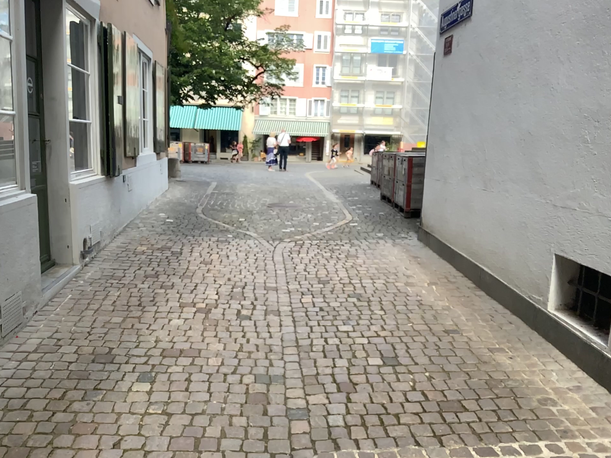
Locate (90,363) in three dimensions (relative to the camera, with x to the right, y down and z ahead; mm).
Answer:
(-1203, 754, 2858)

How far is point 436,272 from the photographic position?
499 cm

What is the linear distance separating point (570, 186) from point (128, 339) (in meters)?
2.91

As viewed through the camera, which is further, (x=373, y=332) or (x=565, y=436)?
(x=373, y=332)

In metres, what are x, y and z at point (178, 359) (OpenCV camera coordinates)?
(-0.74, 0.76, 2.98)

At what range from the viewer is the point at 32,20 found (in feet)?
12.6

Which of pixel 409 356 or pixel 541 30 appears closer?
pixel 409 356

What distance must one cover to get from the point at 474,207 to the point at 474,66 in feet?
4.30

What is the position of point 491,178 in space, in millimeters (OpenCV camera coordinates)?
(1544, -415, 4279)

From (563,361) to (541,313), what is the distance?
0.43 m

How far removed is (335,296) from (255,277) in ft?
2.74

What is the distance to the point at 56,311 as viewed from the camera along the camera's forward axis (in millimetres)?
3585

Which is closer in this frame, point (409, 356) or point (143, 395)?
point (143, 395)

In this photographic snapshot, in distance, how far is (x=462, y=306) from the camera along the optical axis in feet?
13.2

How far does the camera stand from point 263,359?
10.0 ft

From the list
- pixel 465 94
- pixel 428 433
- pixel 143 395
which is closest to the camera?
pixel 428 433

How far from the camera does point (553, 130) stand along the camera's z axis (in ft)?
11.1

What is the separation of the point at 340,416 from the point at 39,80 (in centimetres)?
343

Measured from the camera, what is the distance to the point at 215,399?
8.44ft

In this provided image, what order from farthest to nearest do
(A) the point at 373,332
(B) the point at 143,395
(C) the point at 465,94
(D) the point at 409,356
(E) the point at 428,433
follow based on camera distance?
(C) the point at 465,94 → (A) the point at 373,332 → (D) the point at 409,356 → (B) the point at 143,395 → (E) the point at 428,433

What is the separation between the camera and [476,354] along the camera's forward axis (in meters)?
3.18

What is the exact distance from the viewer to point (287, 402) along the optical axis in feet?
8.52

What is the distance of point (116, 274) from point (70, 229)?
0.55 meters
